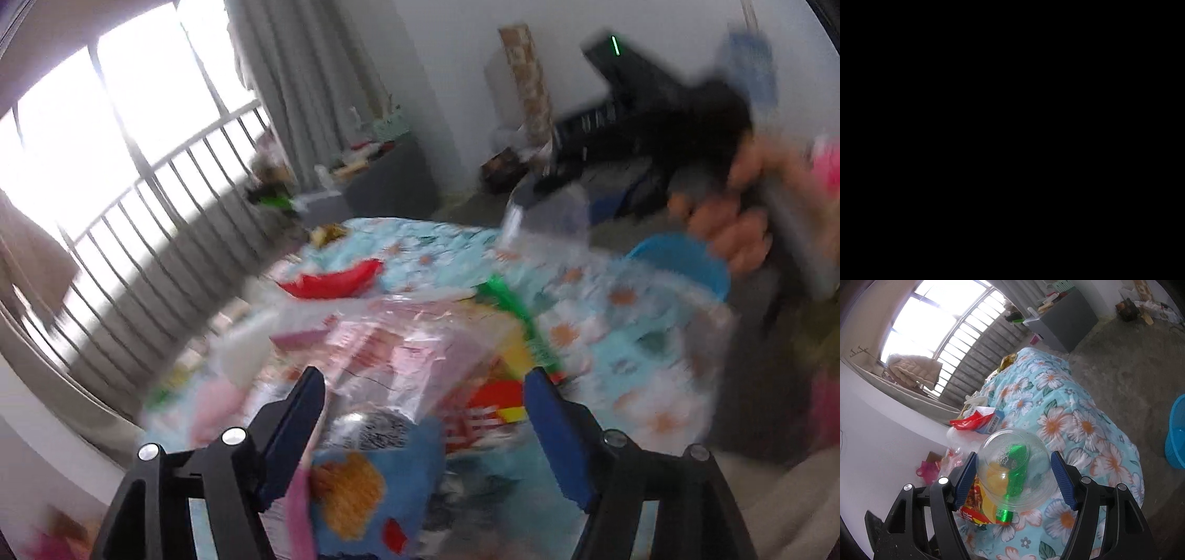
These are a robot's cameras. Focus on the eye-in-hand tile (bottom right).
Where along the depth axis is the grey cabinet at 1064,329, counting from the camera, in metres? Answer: 0.821 m, roughly.
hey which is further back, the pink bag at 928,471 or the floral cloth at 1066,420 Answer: The pink bag is farther.
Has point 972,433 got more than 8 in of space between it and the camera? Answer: yes
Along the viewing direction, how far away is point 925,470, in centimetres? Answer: Close to 101.0 cm.
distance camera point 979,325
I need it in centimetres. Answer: 167.0 cm, roughly.
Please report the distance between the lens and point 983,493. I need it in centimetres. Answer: It's 18.0 cm away.
